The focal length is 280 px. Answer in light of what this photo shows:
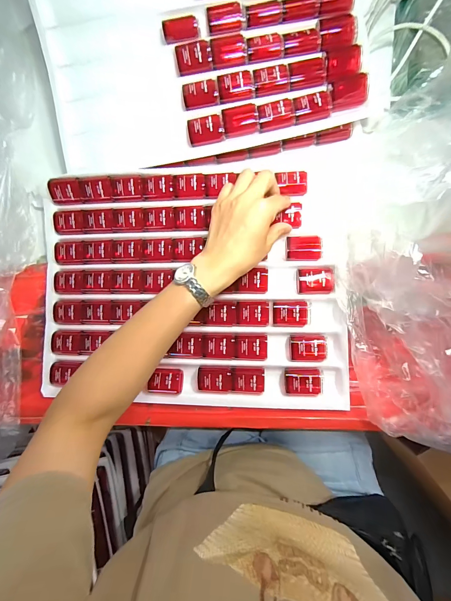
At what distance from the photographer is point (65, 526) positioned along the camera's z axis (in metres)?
0.183

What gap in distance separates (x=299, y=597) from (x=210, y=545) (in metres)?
0.072

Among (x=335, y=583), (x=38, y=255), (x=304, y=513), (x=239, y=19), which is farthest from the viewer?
(x=38, y=255)

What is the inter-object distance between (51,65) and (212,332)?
15.50 inches

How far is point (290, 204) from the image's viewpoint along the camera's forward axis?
33.6 centimetres

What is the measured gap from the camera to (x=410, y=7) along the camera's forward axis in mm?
324

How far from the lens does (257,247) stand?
29.2cm

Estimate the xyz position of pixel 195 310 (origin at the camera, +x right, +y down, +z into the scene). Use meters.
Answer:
(-0.031, 0.010, 0.285)

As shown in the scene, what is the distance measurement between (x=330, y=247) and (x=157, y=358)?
0.241m

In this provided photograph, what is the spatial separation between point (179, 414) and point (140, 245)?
0.229 metres

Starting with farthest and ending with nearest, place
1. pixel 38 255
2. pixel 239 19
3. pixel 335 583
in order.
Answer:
pixel 38 255, pixel 239 19, pixel 335 583

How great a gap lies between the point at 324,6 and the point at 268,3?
0.066 metres

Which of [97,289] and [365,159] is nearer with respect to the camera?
[365,159]

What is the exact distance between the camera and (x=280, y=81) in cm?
33.2

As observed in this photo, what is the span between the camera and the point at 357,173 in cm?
32.8

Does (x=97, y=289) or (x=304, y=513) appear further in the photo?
(x=97, y=289)

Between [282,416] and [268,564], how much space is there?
15.0cm

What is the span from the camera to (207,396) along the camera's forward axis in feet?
1.159

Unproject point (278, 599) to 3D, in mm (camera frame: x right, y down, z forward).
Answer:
(37, 207, 192)

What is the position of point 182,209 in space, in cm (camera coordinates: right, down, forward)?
(-5.6, -11.7, 35.4)

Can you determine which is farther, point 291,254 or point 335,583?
point 291,254

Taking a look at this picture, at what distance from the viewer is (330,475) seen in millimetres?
377

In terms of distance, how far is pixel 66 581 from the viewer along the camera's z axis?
163 mm
